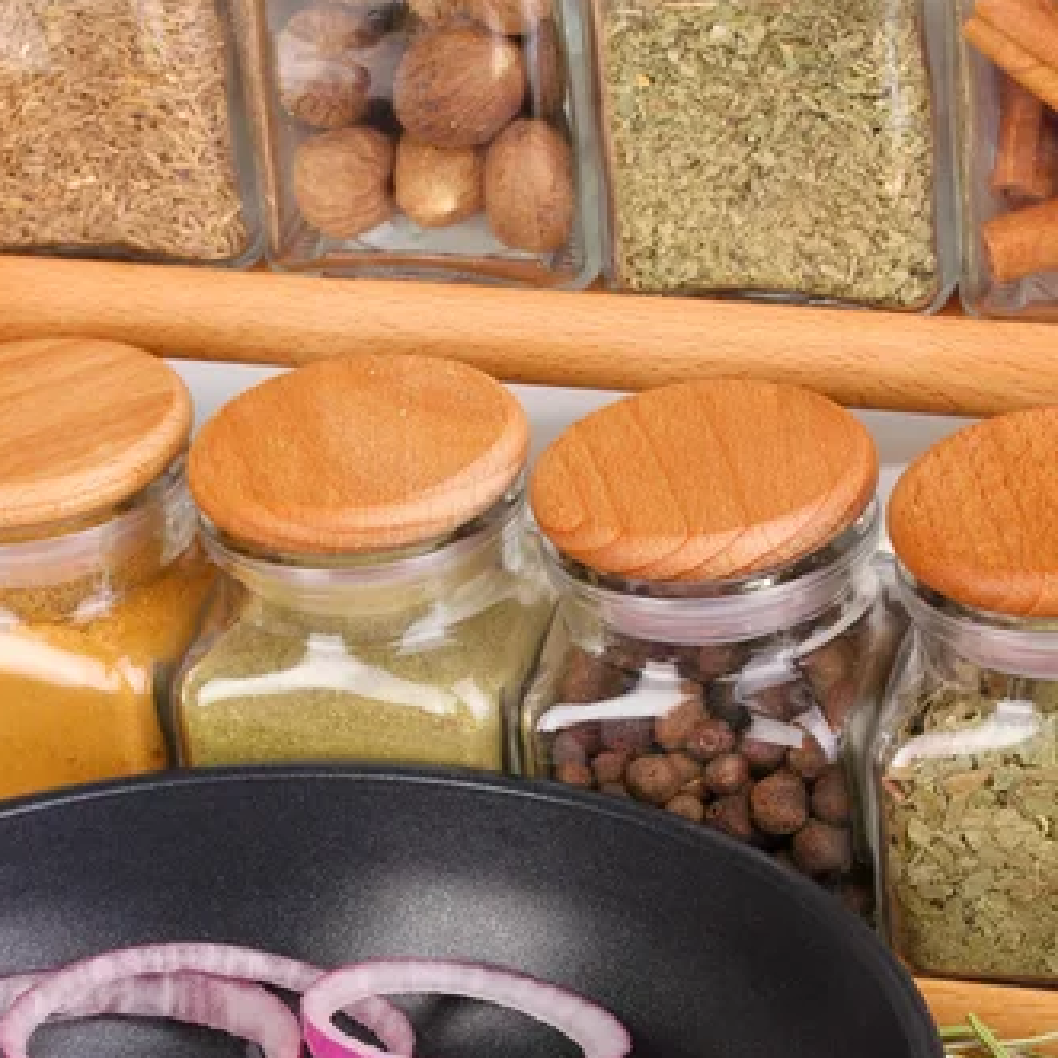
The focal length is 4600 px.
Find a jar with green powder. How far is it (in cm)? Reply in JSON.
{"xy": [362, 570], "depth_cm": 85.8}
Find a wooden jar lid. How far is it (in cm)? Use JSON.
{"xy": [704, 481], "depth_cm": 84.7}
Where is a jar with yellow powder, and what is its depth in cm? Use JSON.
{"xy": [20, 576], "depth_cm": 88.7}
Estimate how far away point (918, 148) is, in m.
0.859
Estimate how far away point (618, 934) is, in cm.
86.1
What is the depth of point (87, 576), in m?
0.894
